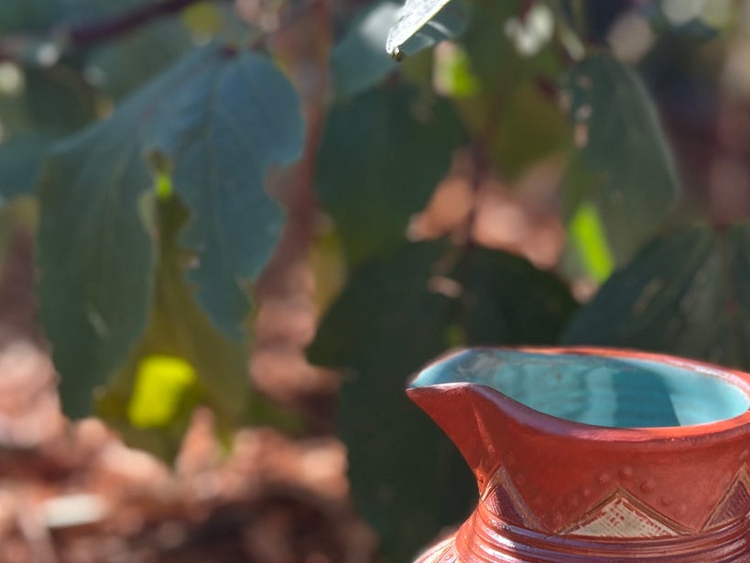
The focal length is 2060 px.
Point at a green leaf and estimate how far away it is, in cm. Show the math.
Location: (115, 209)
Opposite edges: (62, 403), (264, 57)
Apparent size = sqrt((264 - 62)^2 + (403 - 57)^2) = 401 px
Real size: about 12.2 cm
Depth = focal length * real size / apparent size = 2060 * 12.2 / 401 = 62.7 cm
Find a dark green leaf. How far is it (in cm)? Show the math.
Location: (396, 348)
Opposite edges: (385, 561), (462, 250)
Apparent size = sqrt((462 - 385)^2 + (561 - 250)^2) = 320 px
Real size: about 10.8 cm
Depth = focal length * real size / apparent size = 2060 * 10.8 / 320 = 69.5 cm
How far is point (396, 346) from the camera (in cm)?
69.2
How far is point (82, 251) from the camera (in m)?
0.636
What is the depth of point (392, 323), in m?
0.695
